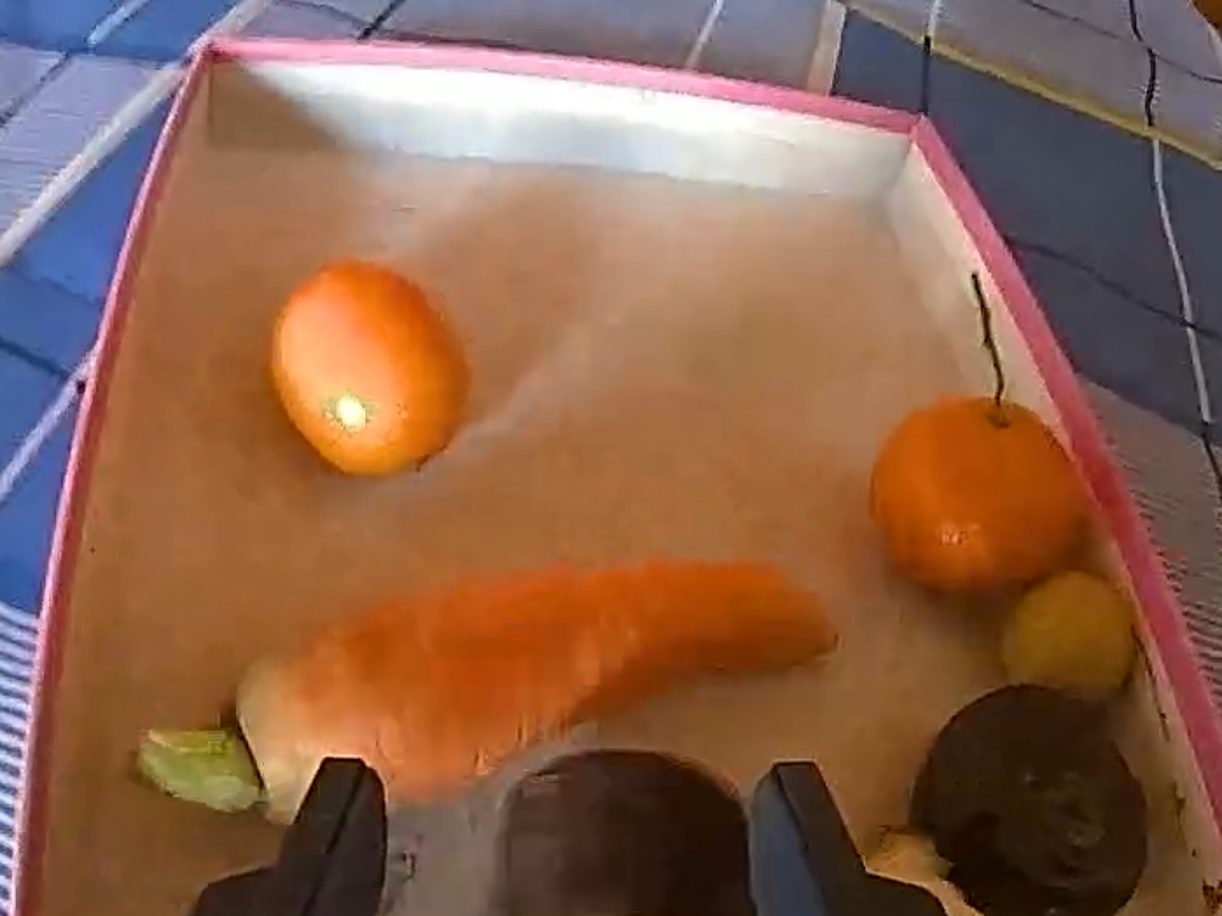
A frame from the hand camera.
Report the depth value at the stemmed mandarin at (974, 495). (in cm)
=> Around 18.6 cm.
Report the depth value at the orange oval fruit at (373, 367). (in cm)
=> Around 17.8 cm.
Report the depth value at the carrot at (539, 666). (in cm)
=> Around 15.2 cm.
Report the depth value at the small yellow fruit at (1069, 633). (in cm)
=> Around 18.2 cm.
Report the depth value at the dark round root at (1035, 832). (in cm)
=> Around 15.3 cm.
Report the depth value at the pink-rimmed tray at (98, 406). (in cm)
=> Around 16.4 cm.
